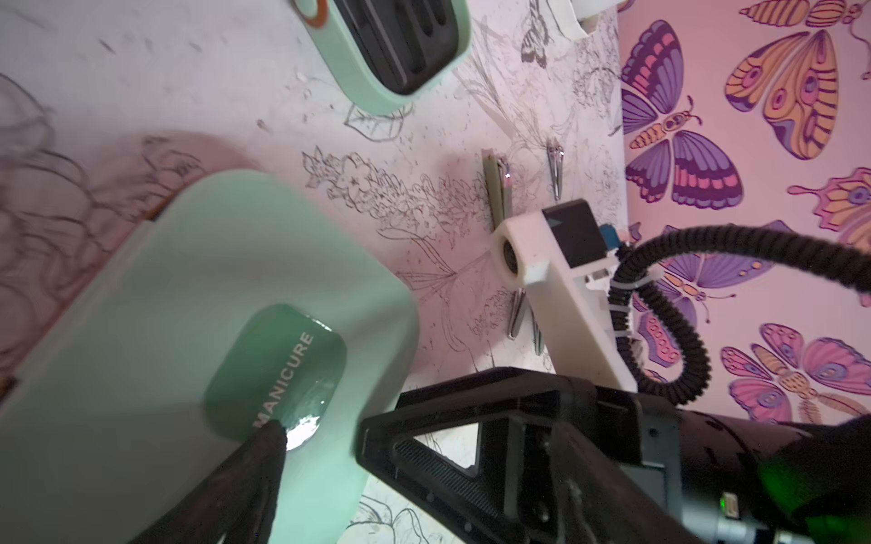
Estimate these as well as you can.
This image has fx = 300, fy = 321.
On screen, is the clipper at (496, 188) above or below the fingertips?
Above.
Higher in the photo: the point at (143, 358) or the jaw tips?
The point at (143, 358).
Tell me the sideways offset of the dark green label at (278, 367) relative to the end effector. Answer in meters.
0.048 m to the left.
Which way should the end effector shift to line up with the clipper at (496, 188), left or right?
Right.
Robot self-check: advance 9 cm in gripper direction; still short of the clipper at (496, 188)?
Yes.
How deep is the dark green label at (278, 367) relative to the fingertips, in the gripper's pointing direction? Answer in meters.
0.016 m.
